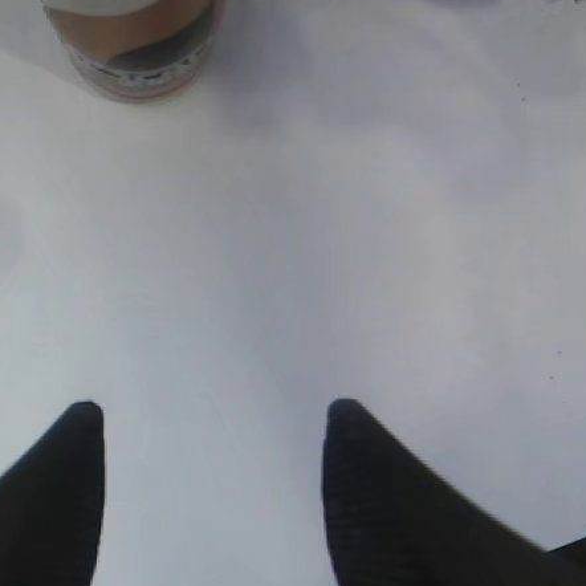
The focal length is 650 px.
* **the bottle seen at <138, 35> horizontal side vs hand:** Left.
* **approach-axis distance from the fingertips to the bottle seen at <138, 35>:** 9.6 centimeters.
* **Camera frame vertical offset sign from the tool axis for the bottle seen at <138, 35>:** Up.
